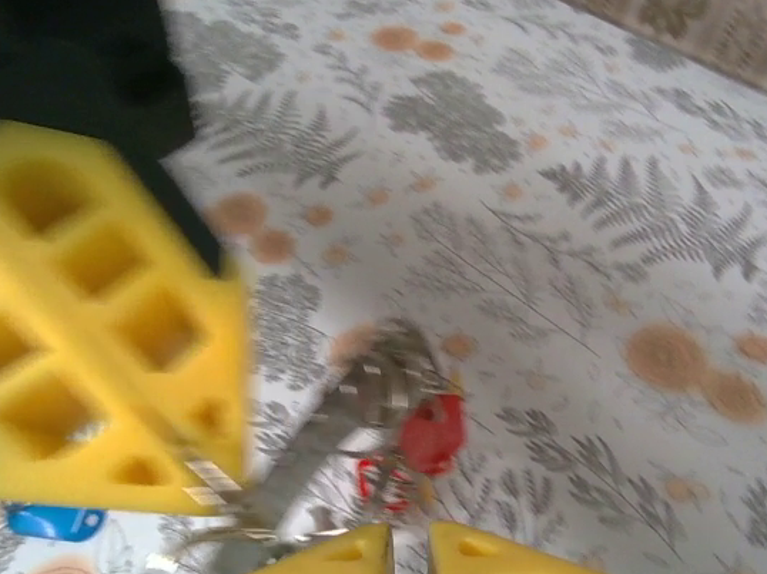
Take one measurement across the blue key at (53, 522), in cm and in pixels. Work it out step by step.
Real span ≈ 4.6 cm
Opposite edges: (8, 519), (100, 527)
Apparent span = √((100 - 8)² + (527 - 519)²) = 92 px
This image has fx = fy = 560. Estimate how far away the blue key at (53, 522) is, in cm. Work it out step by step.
Depth = focal length × real span / apparent span = 560 × 4.6 / 92 = 28.0 cm
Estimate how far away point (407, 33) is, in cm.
50.2
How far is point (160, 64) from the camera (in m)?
0.118
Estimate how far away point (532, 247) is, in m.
0.367
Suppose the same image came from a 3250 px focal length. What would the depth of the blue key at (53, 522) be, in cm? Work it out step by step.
Depth = focal length × real span / apparent span = 3250 × 4.6 / 92 = 162.5 cm
